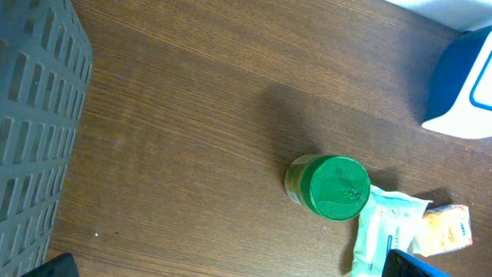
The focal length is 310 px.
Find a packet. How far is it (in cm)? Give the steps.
Position in the image: (393, 211)
Endpoints: (358, 230), (406, 250)
Size in pixels = √((406 - 358)² + (250 - 230)²) = 52 px
Actual size ≈ 6.8 cm
Depth = focal length × actual size / size in pixels = 310 × 6.8 / 52 = 40.5 cm
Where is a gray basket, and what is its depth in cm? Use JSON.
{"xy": [11, 59], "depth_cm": 16.1}
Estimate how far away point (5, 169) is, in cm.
18.4
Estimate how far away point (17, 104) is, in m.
0.180
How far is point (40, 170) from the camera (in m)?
0.246
